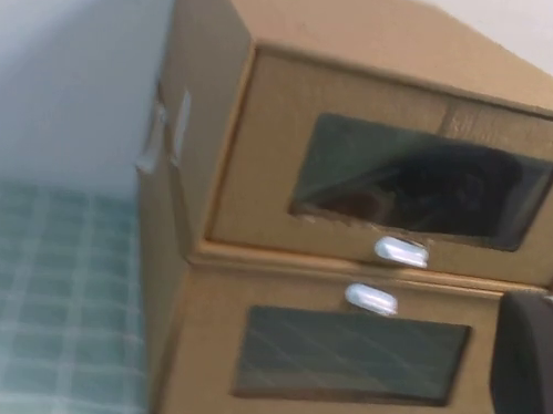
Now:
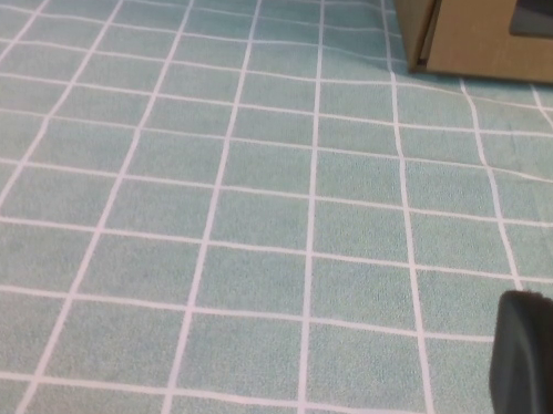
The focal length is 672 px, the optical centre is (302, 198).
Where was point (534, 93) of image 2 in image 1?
out of view
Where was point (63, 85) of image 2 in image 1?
out of view
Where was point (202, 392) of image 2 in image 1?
out of view
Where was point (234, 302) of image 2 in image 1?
out of view
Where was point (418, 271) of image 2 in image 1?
out of view
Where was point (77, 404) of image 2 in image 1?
out of view
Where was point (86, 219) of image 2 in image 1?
out of view
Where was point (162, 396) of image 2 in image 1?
out of view
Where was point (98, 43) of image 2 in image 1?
out of view
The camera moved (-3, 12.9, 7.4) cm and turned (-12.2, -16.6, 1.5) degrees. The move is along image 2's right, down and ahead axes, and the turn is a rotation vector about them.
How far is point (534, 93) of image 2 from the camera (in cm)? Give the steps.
Same point in image 1: out of view, so can't triangulate
Depth by eye: about 40.4 cm
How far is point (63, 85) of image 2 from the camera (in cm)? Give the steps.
Same point in image 1: out of view, so can't triangulate
Depth by eye: about 37.2 cm
